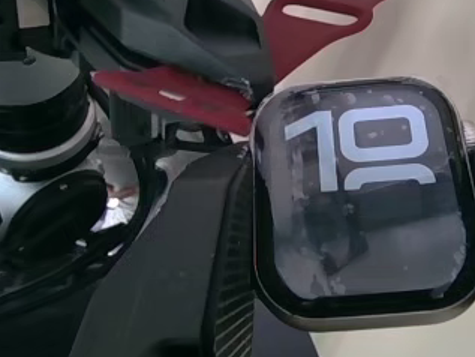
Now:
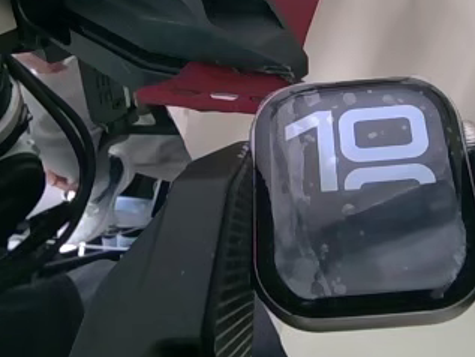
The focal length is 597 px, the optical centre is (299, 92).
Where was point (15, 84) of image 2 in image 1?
[92, 103]
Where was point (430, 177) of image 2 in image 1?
moved
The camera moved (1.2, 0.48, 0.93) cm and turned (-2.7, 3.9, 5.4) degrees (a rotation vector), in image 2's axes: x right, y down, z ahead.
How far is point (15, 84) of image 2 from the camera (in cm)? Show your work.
Same point in image 1: (92, 103)
Lens distortion: small
Corrected for the turn = (92, 103) rotated by (2.7, -3.9, -5.4) degrees = (46, 97)
Shift in x = 46 - 15 = 31 px
Pixels from centre = 46 - 299 = -253 px
Depth = (focal length * move right - pixels from centre * move ahead) / shift = (597 * 1.2 - (-253) * 0.93) / 31 = (716.4 - (-235.29)) / 31 = 951.69 / 31 = 30.7 cm
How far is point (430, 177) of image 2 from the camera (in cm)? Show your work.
Same point in image 1: it moved, so can't triangulate
Depth by eye ≈ 8.8 cm
